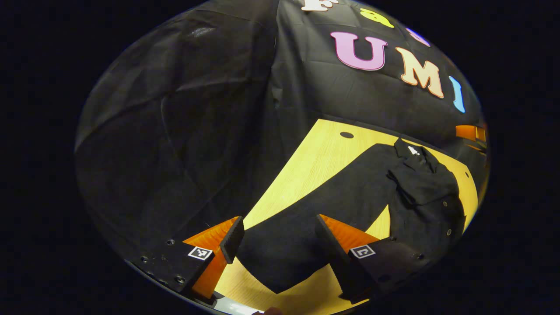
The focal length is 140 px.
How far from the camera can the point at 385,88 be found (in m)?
0.47

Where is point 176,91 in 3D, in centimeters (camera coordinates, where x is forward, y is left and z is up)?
(20.9, 23.2, 17.3)

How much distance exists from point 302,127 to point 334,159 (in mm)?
565

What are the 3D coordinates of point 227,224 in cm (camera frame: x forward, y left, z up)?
(11.3, 5.0, -7.1)

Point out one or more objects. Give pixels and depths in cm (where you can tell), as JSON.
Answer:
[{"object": "black shirt", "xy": [420, 192]}, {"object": "wooden table", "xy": [315, 162], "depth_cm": 31.7}]

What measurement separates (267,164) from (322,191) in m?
0.61

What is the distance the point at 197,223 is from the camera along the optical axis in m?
0.33

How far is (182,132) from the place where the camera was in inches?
10.35

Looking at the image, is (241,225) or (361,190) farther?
(361,190)

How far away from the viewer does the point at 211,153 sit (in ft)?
1.23

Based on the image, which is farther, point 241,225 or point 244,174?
point 244,174

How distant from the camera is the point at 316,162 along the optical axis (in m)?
0.32

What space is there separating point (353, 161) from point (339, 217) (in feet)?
0.58

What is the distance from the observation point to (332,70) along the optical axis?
0.56 metres

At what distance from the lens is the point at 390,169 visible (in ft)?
0.87

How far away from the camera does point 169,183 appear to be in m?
0.25

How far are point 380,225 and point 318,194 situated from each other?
5.26 inches

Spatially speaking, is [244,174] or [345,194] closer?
[345,194]
